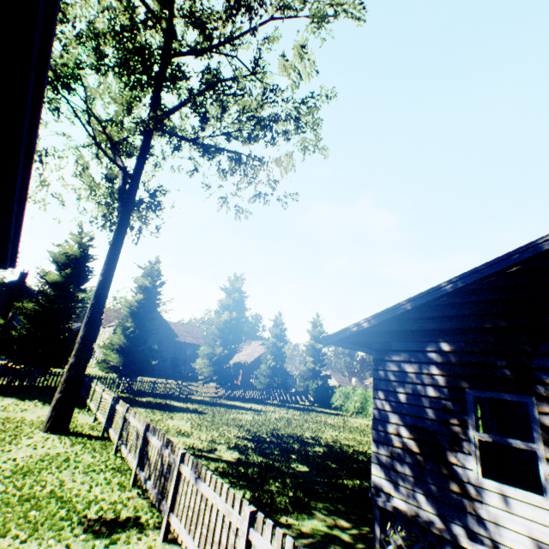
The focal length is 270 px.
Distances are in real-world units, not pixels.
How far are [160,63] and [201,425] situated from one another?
1748cm

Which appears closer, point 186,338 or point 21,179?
point 21,179

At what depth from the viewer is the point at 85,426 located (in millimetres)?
11562

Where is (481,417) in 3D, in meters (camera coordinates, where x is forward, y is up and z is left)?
(11.38, -5.92, -8.59)

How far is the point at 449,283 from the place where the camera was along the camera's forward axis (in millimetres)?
5844

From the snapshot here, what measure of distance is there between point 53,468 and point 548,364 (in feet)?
37.7

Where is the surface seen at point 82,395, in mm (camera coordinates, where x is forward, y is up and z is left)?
(17328, -7662, 12103)

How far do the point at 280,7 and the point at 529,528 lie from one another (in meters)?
17.1

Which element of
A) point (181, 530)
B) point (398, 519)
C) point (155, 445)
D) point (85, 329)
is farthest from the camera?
point (85, 329)

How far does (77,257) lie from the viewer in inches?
861

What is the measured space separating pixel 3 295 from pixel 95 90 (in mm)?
40255

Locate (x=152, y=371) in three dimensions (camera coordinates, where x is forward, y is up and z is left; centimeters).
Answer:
(2533, -898, 1128)

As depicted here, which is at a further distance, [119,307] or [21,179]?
[119,307]

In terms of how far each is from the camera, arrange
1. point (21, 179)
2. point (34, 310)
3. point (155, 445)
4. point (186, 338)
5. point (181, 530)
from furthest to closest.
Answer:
point (186, 338) → point (34, 310) → point (155, 445) → point (181, 530) → point (21, 179)

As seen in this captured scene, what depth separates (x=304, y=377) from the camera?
39531 mm

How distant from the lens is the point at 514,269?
554 centimetres

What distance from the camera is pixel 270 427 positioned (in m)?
16.3

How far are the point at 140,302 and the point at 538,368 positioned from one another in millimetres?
26443

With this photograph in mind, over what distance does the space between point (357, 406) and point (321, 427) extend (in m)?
13.2

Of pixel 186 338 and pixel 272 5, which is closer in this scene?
pixel 272 5

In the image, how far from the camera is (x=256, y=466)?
9.54 meters

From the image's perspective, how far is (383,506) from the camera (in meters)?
5.90

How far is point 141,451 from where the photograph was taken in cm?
720
